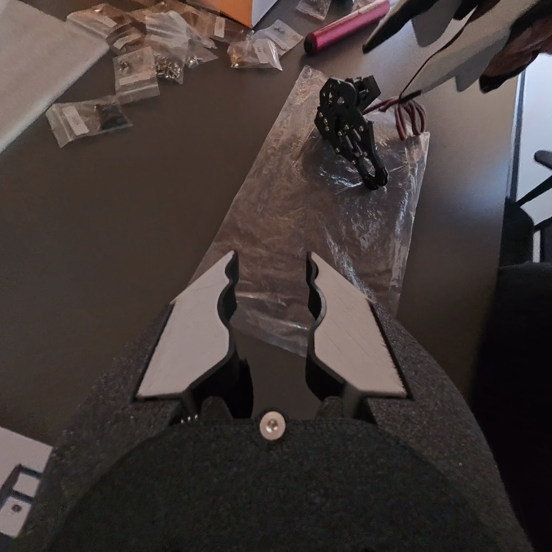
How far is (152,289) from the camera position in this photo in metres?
0.180

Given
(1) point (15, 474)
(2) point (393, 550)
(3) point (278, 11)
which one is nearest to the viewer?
(2) point (393, 550)

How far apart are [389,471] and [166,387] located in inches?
2.18

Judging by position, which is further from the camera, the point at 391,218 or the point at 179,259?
the point at 391,218

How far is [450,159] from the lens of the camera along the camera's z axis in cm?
27.8

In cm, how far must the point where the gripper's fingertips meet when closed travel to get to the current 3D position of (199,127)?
17.1

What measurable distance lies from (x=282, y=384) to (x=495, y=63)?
1.137 feet

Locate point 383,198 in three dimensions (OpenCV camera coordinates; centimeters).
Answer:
(11.2, -8.2, 24.3)

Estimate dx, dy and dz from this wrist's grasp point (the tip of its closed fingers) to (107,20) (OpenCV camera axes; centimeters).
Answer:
(-17.4, -24.9, 8.6)

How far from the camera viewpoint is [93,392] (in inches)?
2.44

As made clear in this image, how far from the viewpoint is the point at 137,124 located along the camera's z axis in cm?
21.8

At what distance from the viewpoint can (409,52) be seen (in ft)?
1.070

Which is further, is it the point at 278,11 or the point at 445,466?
the point at 278,11

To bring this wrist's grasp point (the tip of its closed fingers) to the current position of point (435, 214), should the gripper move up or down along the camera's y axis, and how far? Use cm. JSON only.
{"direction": "up", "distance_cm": 5.1}

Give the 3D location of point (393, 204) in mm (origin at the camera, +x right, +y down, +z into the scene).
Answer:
(123, -75, 243)

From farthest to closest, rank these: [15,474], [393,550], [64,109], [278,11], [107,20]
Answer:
[278,11]
[107,20]
[64,109]
[15,474]
[393,550]

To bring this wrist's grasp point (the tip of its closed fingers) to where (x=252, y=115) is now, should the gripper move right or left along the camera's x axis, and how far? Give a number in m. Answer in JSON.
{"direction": "left", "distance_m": 0.025}

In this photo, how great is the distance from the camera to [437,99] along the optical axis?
30.8 centimetres

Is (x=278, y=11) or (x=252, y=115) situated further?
(x=278, y=11)

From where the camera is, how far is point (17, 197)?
0.181m

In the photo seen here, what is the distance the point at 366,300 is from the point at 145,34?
1.177 feet

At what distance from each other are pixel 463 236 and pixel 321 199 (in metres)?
0.161

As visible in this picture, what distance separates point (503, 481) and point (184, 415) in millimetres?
257

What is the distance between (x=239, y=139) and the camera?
23.4 centimetres

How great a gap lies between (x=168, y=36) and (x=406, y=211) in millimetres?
308

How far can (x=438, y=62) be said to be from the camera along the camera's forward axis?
16.7cm

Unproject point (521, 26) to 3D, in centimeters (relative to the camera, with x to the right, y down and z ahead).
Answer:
(15.8, -16.1, 14.9)
